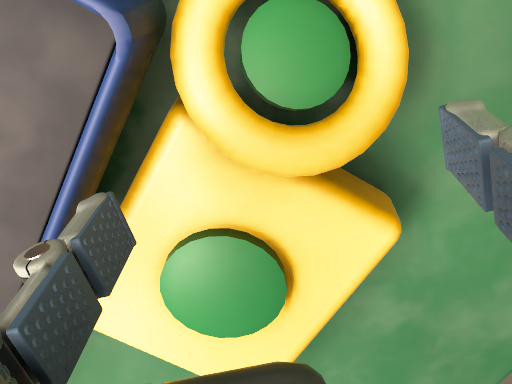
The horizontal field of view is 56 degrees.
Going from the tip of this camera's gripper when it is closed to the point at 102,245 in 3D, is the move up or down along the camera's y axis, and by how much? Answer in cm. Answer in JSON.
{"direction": "down", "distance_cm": 1.9}

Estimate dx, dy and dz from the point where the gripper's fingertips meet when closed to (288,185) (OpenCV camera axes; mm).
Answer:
(9, -2, 72)

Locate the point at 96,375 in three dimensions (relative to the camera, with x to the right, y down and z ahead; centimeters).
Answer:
(-12.3, 14.2, 37.4)

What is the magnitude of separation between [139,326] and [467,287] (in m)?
0.21

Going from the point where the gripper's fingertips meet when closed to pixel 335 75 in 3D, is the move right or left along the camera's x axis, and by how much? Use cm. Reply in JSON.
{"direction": "right", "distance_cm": 3.0}

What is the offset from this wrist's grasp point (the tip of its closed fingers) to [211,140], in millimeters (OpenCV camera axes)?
(-27, -22, 44)

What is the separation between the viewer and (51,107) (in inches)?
10.54

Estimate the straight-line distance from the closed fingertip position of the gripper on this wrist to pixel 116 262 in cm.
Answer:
6.3

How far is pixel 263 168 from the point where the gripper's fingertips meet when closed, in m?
0.05

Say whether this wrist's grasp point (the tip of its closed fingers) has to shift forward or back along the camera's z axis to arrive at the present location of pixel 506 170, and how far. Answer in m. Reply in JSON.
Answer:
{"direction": "back", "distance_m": 0.052}

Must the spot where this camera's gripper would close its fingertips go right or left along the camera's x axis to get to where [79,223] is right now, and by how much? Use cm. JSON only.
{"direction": "left", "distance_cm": 6.6}

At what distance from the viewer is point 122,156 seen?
290 mm

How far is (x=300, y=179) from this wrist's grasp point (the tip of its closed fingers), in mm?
74

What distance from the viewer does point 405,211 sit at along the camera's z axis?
0.30m

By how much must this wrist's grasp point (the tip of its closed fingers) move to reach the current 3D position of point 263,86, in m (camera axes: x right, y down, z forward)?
(-0.004, -0.046, 0.045)

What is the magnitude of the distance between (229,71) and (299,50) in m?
0.06

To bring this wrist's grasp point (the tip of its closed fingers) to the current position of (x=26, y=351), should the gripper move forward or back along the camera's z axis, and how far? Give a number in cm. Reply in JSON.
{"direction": "back", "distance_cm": 5.1}

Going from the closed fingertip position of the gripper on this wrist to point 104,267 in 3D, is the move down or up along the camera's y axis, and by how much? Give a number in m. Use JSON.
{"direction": "down", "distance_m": 0.027}

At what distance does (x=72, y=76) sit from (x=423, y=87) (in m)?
0.19

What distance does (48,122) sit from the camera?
10.71 inches
